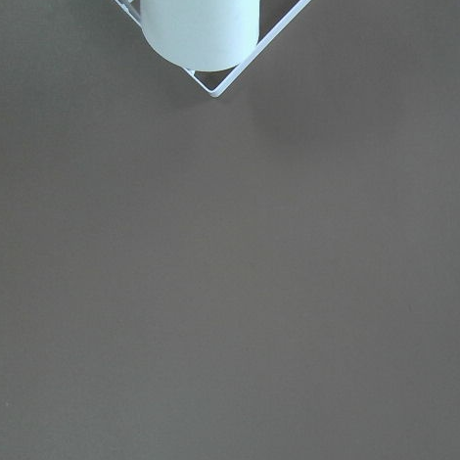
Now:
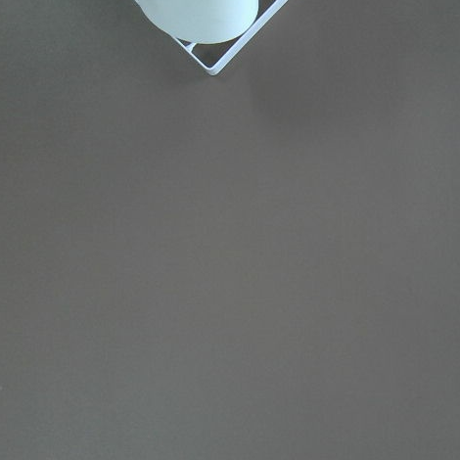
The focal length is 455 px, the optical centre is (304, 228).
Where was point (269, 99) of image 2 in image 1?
[270, 120]
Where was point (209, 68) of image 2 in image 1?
[211, 90]
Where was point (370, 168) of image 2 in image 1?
[369, 188]
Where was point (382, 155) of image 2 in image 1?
[381, 175]
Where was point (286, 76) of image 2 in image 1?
[286, 98]
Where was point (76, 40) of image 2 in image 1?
[81, 64]
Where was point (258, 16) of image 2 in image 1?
[259, 41]
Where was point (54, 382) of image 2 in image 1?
[59, 398]
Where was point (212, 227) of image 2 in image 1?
[214, 246]
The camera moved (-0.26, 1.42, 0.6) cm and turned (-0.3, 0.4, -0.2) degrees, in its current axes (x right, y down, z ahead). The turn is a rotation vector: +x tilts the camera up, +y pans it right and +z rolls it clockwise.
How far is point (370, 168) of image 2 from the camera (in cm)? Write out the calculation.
Match in image 1: (369, 188)
Lens distortion: small
With the camera's turn undone = (369, 188) rotated by (0.3, -0.4, 0.2) degrees = (366, 186)
Shift in y = 186 - 168 = 18 px
Pixels from centre = 186 - 228 = -42 px
Depth = (focal length · move down - pixels from centre · move ahead) / shift = (455 · 1.42 - (-42) · 0.6) / 18 = (646.1 - (-25.2)) / 18 = 671.3 / 18 = 37.3 cm
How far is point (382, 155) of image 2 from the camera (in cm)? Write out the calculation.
Match in image 1: (381, 175)
Lens distortion: small
With the camera's turn undone = (381, 175) rotated by (0.3, -0.4, 0.2) degrees = (378, 173)
Shift in y = 173 - 155 = 18 px
Pixels from centre = 173 - 228 = -55 px
Depth = (focal length · move down - pixels from centre · move ahead) / shift = (455 · 1.42 - (-55) · 0.6) / 18 = (646.1 - (-33)) / 18 = 679.1 / 18 = 37.7 cm
